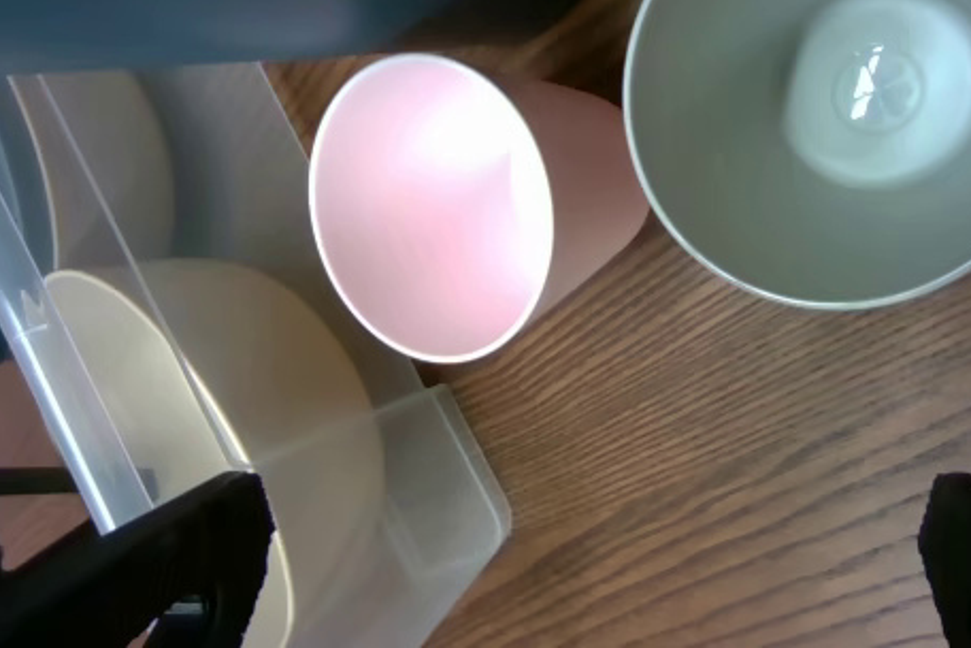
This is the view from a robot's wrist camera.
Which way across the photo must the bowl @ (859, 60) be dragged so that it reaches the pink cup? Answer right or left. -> left
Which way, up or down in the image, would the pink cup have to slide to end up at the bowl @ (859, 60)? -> up
